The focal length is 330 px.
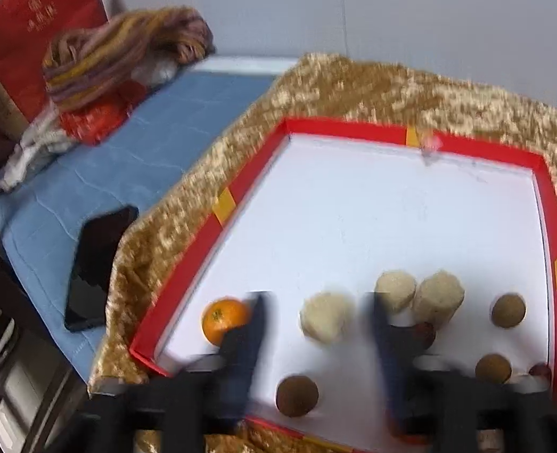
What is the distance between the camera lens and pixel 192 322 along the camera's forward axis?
0.221 meters

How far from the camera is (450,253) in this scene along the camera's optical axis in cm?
21.1

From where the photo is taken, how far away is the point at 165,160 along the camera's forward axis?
37.4 centimetres

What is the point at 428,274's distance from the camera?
0.206 meters

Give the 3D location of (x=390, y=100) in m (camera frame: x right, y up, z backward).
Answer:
(0.127, 0.145, -0.344)

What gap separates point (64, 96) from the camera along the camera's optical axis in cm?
41.9

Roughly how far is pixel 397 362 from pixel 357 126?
25.9 cm

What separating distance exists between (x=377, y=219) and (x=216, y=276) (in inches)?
5.10

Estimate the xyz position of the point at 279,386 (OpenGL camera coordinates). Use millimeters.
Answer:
(-1, -86, -163)

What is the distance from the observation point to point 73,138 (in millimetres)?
456

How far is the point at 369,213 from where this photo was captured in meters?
0.251

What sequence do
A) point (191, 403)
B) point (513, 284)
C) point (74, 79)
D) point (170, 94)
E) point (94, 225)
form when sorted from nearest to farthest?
point (191, 403) < point (513, 284) < point (94, 225) < point (74, 79) < point (170, 94)

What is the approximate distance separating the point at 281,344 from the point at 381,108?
274mm

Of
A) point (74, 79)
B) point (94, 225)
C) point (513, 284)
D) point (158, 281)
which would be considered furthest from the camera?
point (74, 79)

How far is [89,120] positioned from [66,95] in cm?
6.3

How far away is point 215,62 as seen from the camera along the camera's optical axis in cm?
53.9

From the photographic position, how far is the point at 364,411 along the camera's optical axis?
15.9 centimetres

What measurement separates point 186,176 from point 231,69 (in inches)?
10.28

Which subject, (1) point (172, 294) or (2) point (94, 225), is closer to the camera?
(1) point (172, 294)

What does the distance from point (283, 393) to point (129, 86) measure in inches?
21.44

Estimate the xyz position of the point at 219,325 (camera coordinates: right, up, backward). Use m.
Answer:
(-0.036, -0.058, -0.186)

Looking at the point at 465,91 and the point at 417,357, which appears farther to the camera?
the point at 465,91

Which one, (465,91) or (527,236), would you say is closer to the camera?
(527,236)
